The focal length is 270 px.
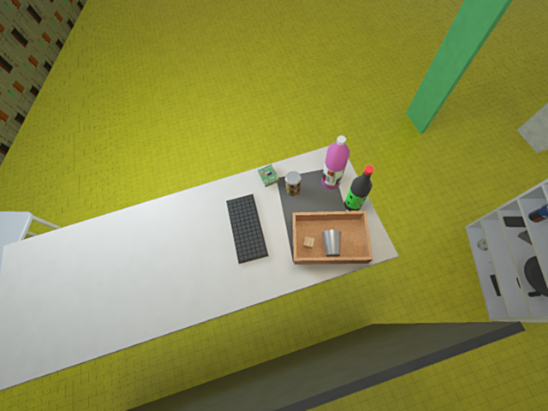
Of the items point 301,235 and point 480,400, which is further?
point 480,400

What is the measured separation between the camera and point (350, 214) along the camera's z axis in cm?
111.4

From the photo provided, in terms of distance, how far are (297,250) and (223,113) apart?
1.950m

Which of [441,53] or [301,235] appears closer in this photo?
[301,235]

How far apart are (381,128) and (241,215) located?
5.971 feet

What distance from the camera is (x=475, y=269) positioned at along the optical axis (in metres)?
1.893

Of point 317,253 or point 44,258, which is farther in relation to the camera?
point 44,258

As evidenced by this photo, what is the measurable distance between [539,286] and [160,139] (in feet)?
9.706

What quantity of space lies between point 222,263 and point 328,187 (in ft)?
1.887

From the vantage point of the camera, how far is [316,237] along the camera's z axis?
115.0cm

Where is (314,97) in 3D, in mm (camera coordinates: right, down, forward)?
(397, -1058, 2640)

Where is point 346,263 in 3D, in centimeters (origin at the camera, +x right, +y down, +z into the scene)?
(29.1, 23.3, 108.8)

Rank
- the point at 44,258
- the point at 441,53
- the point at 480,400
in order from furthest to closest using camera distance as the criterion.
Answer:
the point at 441,53 → the point at 480,400 → the point at 44,258

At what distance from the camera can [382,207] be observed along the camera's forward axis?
212.8 centimetres

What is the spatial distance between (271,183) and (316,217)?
10.57 inches

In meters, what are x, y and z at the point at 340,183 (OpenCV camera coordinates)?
(0.302, -0.099, 1.230)

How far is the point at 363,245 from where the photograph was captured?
44.11 inches

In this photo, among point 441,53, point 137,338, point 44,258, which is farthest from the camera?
point 441,53

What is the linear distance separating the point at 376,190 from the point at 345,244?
122.1 centimetres

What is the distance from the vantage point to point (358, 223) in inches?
45.69

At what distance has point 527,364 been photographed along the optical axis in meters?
1.650

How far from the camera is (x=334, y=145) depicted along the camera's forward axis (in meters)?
1.006

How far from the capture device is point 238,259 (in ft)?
3.692
